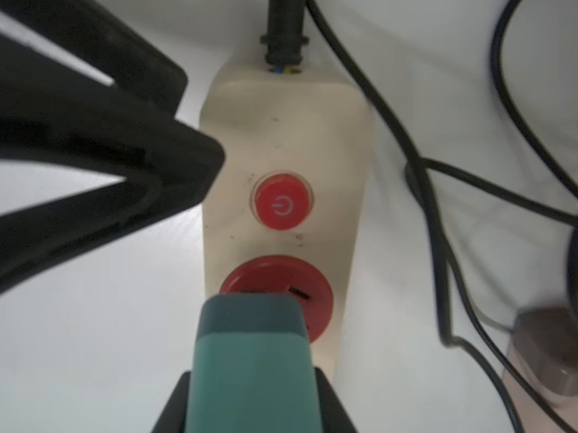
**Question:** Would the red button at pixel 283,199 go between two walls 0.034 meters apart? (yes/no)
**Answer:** Yes.

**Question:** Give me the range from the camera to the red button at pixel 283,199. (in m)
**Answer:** Roughly 0.094 meters.

